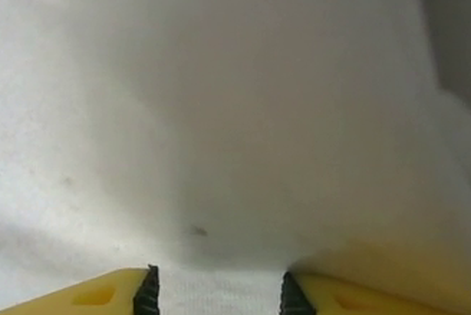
1. How close are the fingertips to the white cloth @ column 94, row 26, distance-wise?
[A] 2.0 inches [B] 4.2 inches
A
